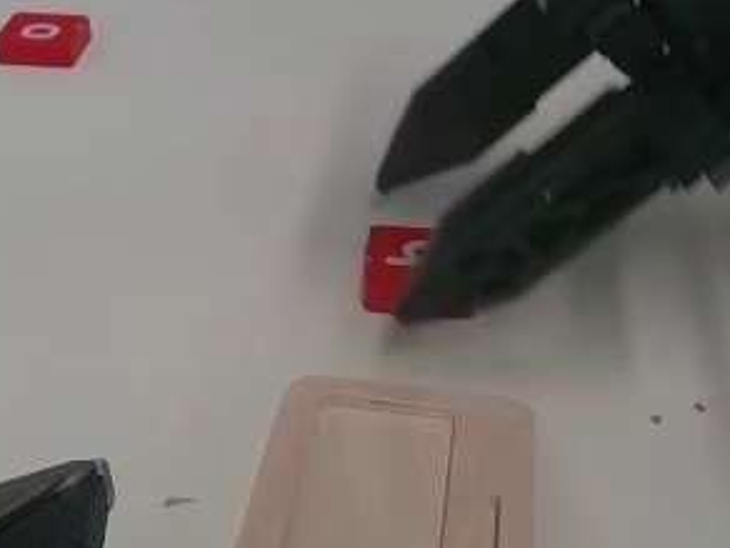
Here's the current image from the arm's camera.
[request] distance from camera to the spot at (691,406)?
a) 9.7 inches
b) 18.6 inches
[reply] a
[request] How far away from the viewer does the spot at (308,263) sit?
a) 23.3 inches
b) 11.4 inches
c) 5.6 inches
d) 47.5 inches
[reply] b
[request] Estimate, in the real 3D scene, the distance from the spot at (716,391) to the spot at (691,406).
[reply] 0.4 inches
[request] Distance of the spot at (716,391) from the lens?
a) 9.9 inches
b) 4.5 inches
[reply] a
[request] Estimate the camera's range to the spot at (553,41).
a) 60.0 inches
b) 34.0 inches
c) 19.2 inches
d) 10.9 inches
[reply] d
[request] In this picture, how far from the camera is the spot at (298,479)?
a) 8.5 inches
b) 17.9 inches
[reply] a
